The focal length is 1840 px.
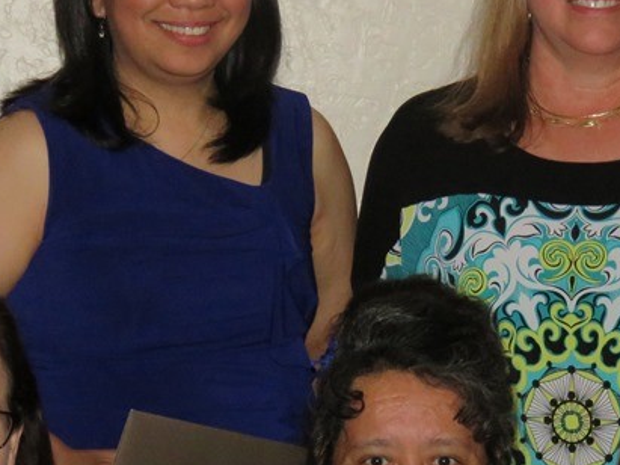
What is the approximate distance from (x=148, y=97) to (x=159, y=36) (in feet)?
0.39

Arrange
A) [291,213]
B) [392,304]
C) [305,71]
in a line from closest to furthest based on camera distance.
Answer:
1. [392,304]
2. [291,213]
3. [305,71]

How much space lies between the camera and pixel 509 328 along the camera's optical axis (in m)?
2.37

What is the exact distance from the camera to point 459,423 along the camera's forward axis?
213 cm

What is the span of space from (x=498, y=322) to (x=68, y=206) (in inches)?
23.2

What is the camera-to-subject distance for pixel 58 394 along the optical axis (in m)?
2.48

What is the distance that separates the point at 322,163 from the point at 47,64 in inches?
26.4

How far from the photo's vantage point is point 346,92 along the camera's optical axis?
319cm

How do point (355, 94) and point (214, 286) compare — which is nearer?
point (214, 286)

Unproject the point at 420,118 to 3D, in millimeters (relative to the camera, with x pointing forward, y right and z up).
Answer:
(2600, 155, 161)

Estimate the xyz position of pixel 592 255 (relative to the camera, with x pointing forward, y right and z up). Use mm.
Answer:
(2366, 365, -30)

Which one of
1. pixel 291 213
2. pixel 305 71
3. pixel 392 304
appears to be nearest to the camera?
pixel 392 304

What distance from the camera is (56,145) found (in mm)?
2472

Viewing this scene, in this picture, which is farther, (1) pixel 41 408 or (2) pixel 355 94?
(2) pixel 355 94

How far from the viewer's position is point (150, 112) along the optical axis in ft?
8.42

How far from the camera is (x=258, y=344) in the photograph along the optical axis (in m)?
2.55

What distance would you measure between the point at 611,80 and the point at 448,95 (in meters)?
0.25

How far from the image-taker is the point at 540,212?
2.41m

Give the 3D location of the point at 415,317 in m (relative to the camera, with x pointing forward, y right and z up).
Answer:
(2.19, 0.13, -0.10)

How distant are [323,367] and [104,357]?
1.26ft

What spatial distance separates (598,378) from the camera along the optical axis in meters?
2.33

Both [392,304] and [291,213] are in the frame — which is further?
[291,213]

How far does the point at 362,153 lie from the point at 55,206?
857 mm
